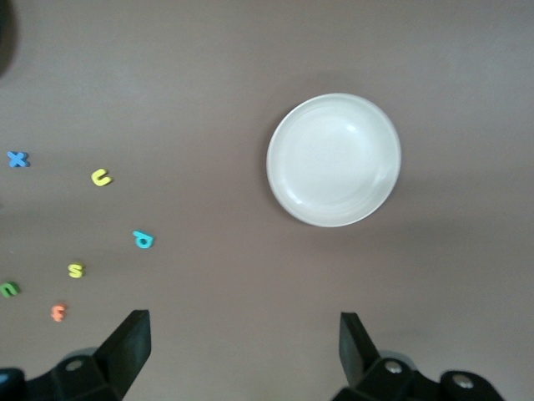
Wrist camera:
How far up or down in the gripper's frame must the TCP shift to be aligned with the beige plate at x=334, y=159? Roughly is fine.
Shift 8cm up.
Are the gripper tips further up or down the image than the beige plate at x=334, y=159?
In the image, the gripper tips appear further down.
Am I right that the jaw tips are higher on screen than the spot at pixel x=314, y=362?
Yes.
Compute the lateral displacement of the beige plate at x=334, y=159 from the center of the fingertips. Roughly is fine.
Should be 11cm to the right.
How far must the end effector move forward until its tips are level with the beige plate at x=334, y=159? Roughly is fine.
Around 35cm to go.
